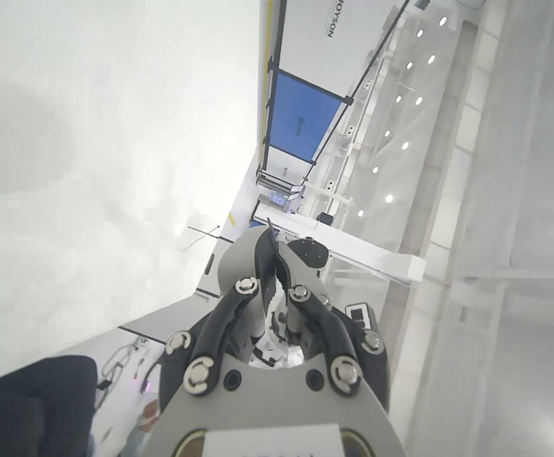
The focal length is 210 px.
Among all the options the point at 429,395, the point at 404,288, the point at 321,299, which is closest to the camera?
the point at 321,299

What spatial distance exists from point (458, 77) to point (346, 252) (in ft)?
13.901

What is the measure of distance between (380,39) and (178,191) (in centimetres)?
238.6

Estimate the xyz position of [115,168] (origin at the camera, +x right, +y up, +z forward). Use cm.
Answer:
(-15.7, 7.2, 19.0)

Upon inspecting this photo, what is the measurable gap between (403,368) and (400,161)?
13.930 feet

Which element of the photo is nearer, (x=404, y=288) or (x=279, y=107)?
(x=279, y=107)

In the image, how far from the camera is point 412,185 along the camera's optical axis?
158.67 inches

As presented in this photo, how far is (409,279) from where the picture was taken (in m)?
3.461

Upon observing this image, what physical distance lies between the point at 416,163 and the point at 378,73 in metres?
2.702

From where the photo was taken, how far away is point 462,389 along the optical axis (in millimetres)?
2619

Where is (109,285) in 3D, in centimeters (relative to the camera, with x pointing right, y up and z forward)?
(-21.0, -5.6, 24.5)

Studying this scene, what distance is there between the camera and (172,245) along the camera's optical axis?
0.375 m

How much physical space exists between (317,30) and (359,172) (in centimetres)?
394.0

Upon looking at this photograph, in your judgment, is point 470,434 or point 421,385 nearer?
point 470,434

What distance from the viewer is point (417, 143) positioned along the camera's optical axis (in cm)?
419.6

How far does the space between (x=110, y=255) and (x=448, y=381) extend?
14.374ft

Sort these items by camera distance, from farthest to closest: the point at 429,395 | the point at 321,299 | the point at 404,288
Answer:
the point at 404,288 → the point at 429,395 → the point at 321,299

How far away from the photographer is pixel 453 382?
2770 mm

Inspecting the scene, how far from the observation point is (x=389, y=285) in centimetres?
402.6

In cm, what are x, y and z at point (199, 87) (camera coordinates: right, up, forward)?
(-10.4, 21.2, 26.5)

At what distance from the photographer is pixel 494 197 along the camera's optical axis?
291.7cm

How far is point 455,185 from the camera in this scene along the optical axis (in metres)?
3.472

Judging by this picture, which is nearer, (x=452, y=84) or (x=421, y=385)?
(x=421, y=385)
